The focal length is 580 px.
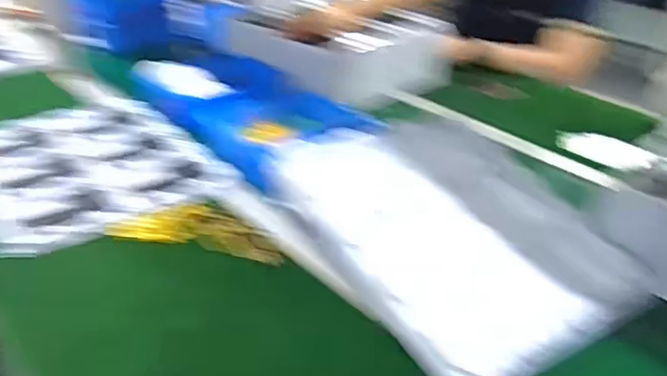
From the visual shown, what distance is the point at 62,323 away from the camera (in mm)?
669

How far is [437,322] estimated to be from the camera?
56.9 cm

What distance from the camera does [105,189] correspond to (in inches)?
28.22

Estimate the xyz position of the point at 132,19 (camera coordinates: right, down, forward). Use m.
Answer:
(-0.425, -0.355, 1.226)

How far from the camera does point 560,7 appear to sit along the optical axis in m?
1.335

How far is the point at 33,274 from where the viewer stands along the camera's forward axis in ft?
2.141

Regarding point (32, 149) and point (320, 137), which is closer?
point (320, 137)

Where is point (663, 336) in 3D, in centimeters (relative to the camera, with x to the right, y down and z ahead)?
(35.1, 15.9, 62.6)

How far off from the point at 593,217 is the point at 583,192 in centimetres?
3.2

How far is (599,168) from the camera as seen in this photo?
77.4 cm

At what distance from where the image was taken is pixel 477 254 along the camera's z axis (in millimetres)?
625

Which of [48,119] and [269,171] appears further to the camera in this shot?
[48,119]

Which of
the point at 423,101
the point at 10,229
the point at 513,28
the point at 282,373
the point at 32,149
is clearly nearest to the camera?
the point at 282,373

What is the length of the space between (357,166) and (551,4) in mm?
889

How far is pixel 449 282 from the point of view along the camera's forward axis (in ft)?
1.979

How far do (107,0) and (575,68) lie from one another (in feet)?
3.175

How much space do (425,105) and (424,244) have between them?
0.476 meters

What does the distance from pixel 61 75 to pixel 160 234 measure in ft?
1.942

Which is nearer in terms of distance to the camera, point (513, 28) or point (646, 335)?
point (646, 335)

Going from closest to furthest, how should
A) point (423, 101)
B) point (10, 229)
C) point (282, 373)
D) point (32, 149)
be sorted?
1. point (282, 373)
2. point (10, 229)
3. point (32, 149)
4. point (423, 101)

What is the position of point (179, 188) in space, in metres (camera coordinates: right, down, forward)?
(-0.198, 0.002, 0.736)

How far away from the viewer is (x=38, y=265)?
655mm

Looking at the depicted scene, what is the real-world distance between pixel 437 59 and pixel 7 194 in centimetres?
78.9
